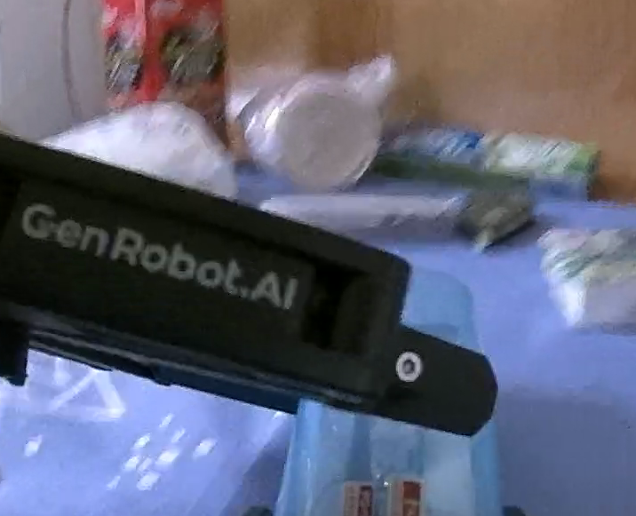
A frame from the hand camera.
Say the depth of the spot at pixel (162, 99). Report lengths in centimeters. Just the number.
56.2
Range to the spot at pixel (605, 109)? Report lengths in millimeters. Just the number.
511
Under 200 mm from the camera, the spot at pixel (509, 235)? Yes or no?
no
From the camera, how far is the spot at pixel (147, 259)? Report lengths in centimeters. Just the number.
7.6
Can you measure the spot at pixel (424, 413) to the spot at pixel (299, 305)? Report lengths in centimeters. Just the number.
3.4
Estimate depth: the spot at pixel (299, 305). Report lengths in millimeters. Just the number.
81
